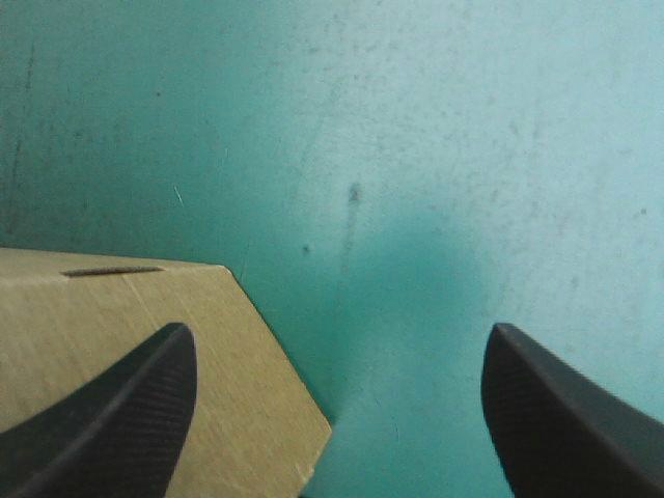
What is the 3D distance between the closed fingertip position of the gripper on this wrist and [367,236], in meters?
0.137

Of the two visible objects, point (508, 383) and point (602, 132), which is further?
point (602, 132)

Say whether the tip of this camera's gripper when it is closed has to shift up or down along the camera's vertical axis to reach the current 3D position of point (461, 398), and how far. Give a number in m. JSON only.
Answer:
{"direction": "down", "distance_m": 0.052}

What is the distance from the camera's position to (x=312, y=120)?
0.850ft

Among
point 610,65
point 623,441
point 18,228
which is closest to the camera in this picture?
point 623,441

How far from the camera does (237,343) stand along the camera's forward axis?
22.1cm

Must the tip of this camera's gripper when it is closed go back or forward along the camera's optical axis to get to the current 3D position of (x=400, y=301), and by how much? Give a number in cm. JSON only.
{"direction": "forward", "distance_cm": 13.1}

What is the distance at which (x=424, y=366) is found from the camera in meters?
0.252

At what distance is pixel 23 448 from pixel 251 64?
224mm

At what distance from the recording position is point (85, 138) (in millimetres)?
281

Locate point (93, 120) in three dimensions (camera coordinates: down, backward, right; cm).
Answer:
(-5.6, -28.0, -12.8)

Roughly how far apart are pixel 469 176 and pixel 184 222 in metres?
0.148

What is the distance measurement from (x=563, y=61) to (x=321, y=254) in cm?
14.5

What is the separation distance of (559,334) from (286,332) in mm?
131

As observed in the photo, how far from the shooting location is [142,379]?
92 millimetres

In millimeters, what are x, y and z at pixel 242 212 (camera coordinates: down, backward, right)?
(-7, -267, -46)

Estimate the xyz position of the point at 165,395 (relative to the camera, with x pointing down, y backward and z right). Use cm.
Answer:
(3.4, -10.3, -3.3)

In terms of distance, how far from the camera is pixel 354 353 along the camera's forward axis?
0.258 meters

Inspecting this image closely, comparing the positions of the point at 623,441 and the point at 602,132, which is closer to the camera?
the point at 623,441

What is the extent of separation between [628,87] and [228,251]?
20.5 centimetres

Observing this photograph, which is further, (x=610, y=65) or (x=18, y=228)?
(x=18, y=228)

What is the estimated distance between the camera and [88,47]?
0.914 ft

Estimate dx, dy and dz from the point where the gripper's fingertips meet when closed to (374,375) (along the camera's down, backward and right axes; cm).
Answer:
(4.3, -13.4, 2.0)

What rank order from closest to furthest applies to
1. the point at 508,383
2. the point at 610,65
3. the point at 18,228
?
the point at 508,383 < the point at 610,65 < the point at 18,228

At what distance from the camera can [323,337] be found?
0.260 m

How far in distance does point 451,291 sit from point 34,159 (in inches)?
9.27

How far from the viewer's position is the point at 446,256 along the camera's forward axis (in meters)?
0.249
